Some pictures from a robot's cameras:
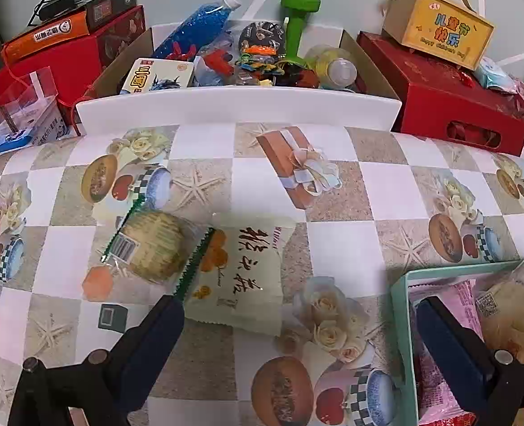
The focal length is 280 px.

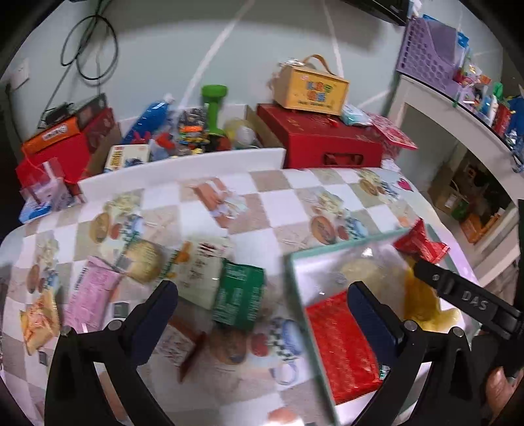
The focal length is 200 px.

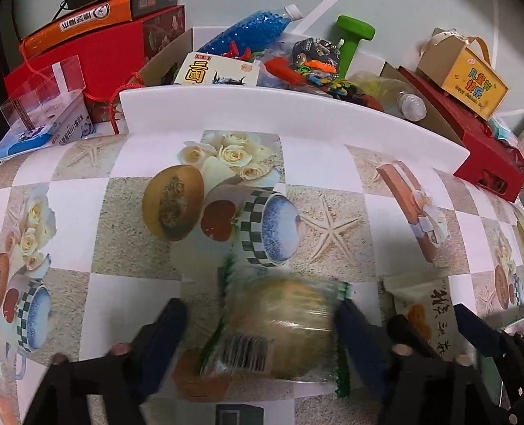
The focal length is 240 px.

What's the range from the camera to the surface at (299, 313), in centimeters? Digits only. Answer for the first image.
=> 18.2
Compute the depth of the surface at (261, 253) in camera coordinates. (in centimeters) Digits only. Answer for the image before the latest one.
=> 25.3
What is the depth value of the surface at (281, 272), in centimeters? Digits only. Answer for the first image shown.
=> 19.9
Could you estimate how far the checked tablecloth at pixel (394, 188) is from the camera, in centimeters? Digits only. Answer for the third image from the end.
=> 24.5
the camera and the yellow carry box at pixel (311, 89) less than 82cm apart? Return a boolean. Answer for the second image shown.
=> true
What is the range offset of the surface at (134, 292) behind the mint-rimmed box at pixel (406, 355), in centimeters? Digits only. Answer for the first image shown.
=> 4.0
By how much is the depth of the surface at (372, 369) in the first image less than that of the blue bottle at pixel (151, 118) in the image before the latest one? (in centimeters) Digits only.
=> 25.7
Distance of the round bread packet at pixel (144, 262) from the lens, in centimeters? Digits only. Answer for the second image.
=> 20.0
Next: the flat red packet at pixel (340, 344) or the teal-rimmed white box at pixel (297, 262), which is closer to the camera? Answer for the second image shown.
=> flat red packet
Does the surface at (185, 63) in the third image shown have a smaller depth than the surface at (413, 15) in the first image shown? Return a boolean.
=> true
